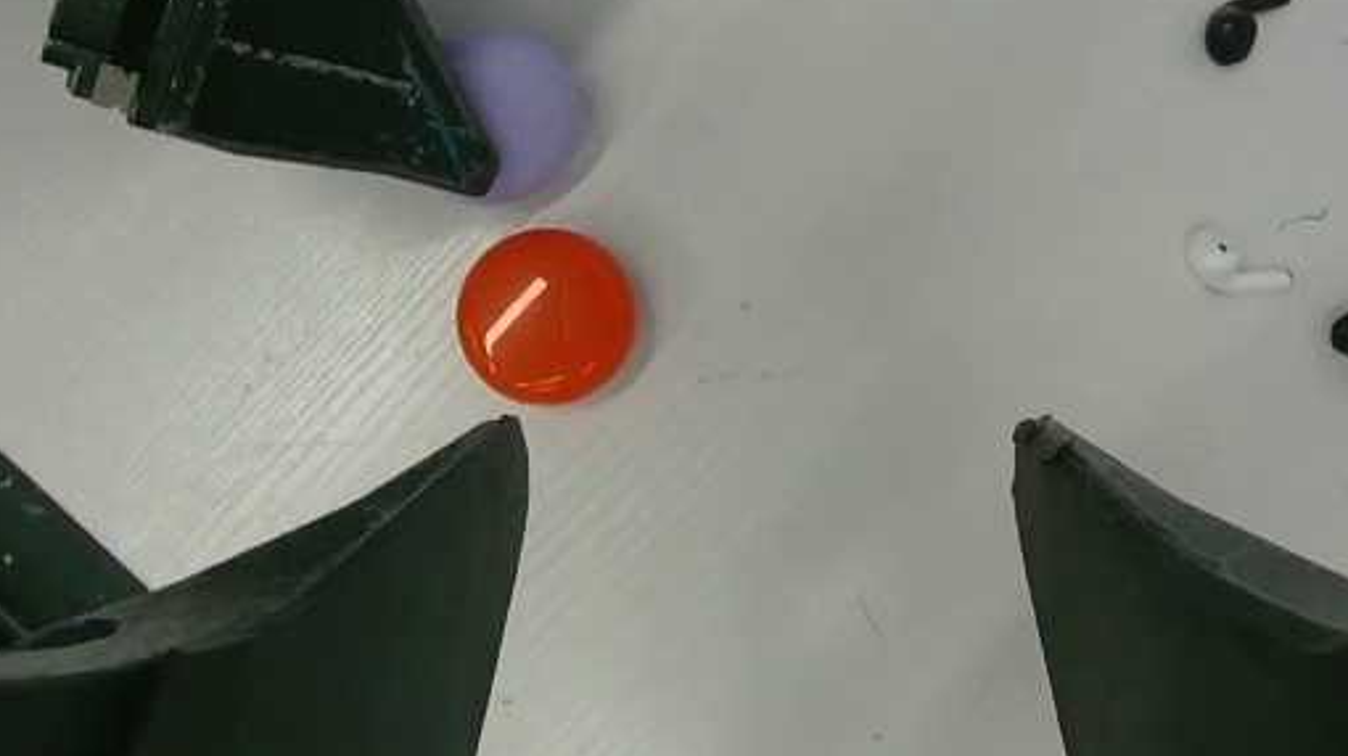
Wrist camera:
With the earbud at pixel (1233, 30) as reference, answer right or left: where is the red disc in the image?

left

Is the gripper opening of 11 cm wide enough to fit around the red disc?

yep

Does the earbud need to move down or up in the image so that it reaches the red disc?

down

